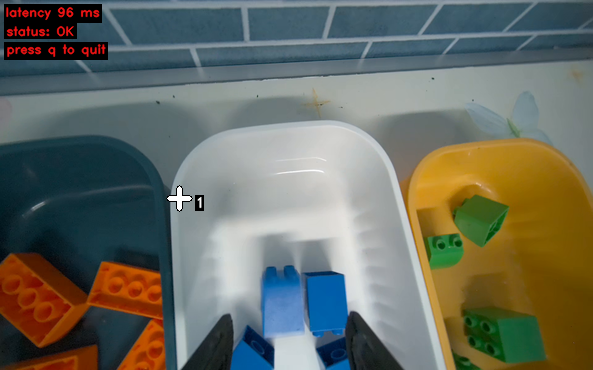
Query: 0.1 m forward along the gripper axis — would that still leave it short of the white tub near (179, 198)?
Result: No
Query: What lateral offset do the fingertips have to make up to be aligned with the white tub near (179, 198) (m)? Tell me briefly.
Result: Approximately 0.073 m left.
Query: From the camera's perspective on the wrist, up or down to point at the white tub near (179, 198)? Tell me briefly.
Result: Up from the camera's view.
